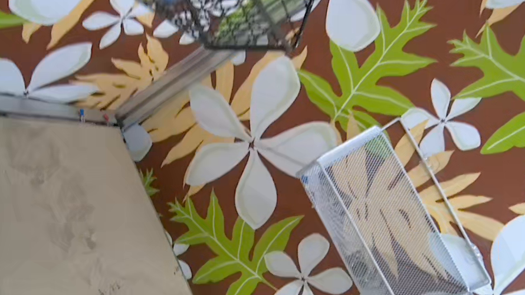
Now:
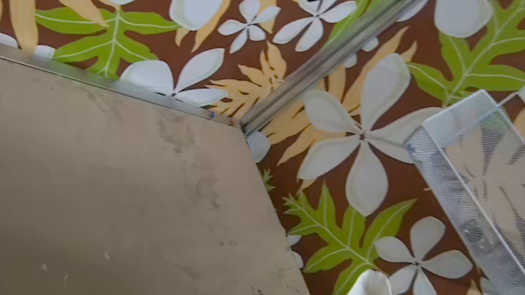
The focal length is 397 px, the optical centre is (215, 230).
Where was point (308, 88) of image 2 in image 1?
[194, 83]
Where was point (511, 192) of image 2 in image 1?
[389, 216]
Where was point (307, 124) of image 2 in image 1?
[193, 123]
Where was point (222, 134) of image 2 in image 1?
[95, 140]
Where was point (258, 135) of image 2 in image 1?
[137, 130]
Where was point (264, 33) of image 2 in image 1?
[142, 27]
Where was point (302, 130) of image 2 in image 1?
[188, 129]
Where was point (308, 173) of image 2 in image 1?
[195, 178]
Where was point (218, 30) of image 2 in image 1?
[82, 24]
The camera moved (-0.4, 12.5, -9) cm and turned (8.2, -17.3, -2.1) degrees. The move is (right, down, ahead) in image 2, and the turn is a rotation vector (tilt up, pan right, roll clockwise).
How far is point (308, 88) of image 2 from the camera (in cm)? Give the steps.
In image 1: (194, 83)
Lens distortion: small, but non-square pixels can throw off triangulation
Depth ≈ 79.8 cm
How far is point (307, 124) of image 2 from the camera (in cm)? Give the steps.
In image 1: (193, 123)
Lens distortion: small, but non-square pixels can throw off triangulation
Depth ≈ 80.5 cm
